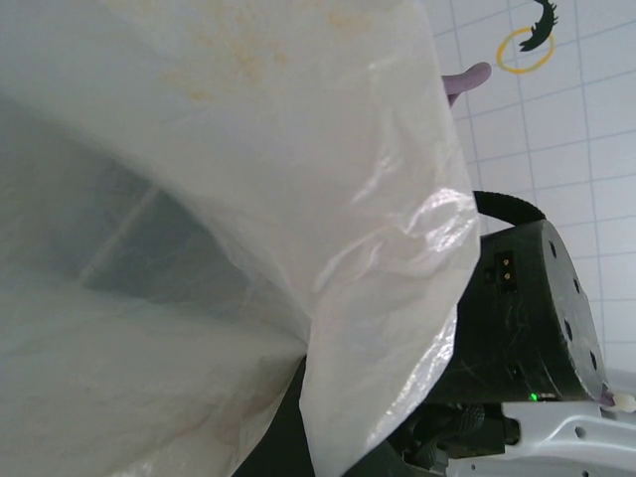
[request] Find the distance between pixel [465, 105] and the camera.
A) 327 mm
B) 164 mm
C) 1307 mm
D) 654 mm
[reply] D
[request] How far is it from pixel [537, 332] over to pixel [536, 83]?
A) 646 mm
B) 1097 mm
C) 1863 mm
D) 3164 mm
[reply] A
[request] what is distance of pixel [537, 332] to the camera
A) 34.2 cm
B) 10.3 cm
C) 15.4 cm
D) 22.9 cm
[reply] B
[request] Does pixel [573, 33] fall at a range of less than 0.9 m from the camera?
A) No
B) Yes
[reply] B
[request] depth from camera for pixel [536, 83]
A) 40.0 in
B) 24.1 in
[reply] B
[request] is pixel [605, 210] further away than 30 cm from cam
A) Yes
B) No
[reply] A
